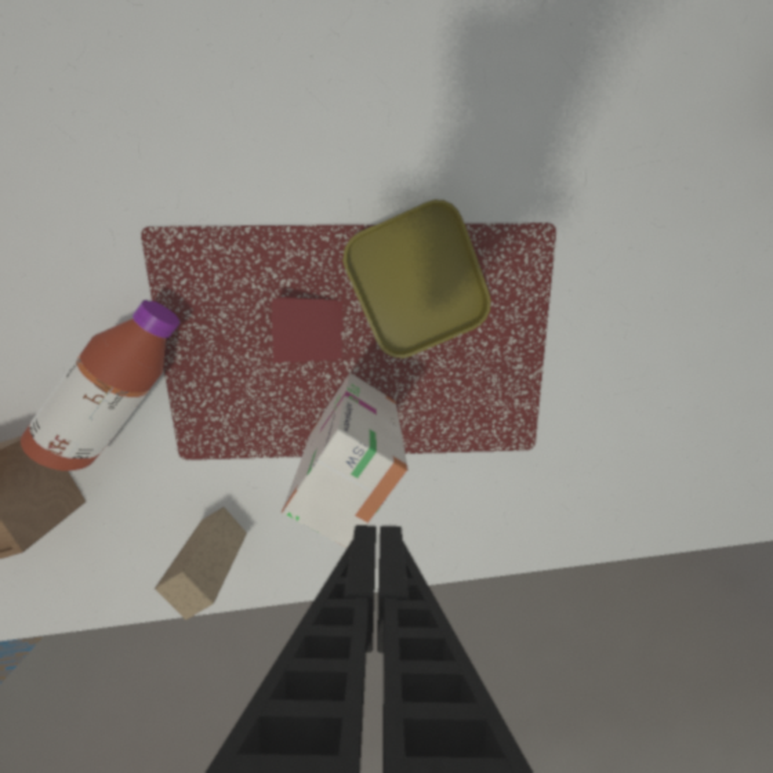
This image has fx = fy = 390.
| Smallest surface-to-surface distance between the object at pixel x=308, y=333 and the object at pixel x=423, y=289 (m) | 0.014 metres |
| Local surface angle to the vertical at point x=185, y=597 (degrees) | 90 degrees |
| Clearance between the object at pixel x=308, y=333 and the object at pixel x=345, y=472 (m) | 0.014 metres |
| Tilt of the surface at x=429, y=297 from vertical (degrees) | 90 degrees |
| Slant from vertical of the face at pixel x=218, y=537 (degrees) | 0 degrees |
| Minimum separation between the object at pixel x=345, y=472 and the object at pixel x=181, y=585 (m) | 0.123 metres |
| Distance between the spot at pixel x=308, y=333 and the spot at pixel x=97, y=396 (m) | 0.168 metres |
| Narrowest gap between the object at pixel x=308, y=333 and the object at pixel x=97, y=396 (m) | 0.075 metres |
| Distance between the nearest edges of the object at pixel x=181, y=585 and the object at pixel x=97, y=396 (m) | 0.108 metres |
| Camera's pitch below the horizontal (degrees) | 74 degrees |
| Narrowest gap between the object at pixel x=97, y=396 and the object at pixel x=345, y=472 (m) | 0.134 metres |
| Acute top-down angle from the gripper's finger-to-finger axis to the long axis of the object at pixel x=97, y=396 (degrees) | 50 degrees |
